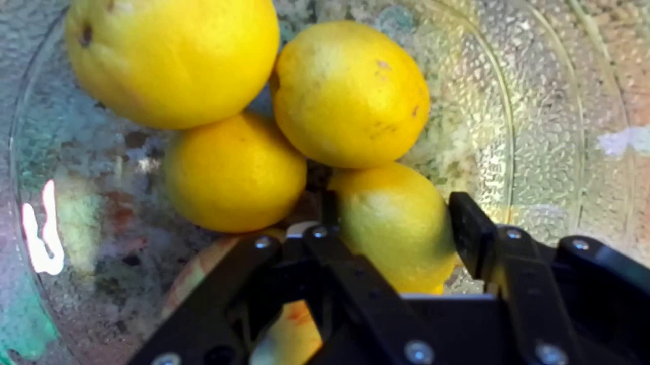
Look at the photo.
**Question:** The yellow lemon at (x=351, y=92): how wide?
**Answer:** 60 mm

**Question:** How far is the yellow lemon at (x=351, y=92) from where the picture was taken?
**Answer:** 128 mm

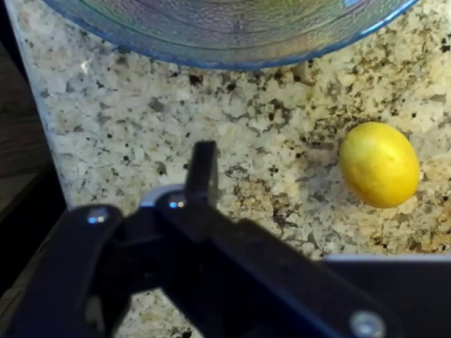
**Question:** The lemon: how wide?
**Answer:** 54 mm

**Question:** How far is the bowl at (x=271, y=8) from where the picture was taken?
**Answer:** 295 mm

